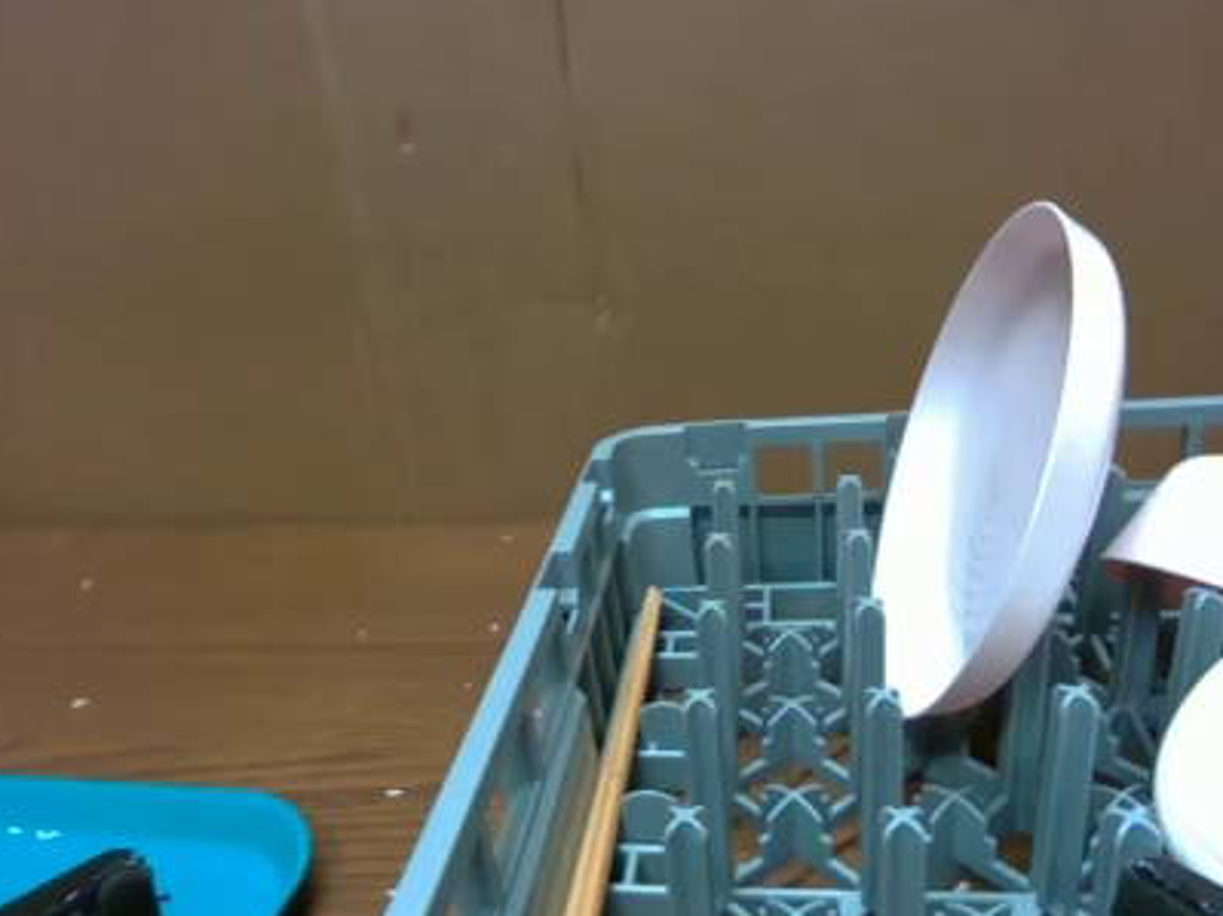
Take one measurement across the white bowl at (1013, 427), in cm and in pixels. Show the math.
Actual size: about 16.2 cm
Edges: (926, 711), (1076, 225)
Apparent size = sqrt((1076 - 926)^2 + (711 - 225)^2) = 509 px
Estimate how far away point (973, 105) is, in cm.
51.5
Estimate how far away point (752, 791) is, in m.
0.378
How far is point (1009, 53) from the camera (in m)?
0.503
